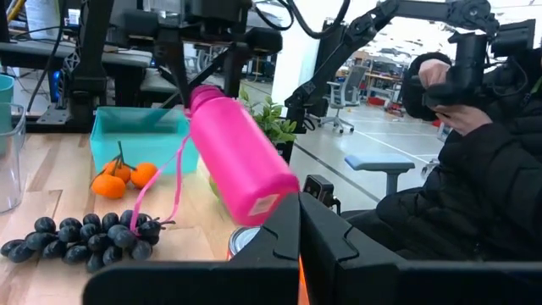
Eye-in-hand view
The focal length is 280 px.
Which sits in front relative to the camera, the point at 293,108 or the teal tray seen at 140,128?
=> Looks like the teal tray seen at 140,128.
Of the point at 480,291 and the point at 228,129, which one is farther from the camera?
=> I think the point at 228,129.
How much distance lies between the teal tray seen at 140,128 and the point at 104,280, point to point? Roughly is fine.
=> It comes to 714 mm.
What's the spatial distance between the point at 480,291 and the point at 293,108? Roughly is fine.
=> Roughly 873 mm.
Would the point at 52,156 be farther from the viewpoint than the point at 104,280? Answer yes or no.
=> Yes
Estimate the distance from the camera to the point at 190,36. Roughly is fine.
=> It's 315 mm away.
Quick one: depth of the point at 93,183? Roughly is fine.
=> About 392 mm.
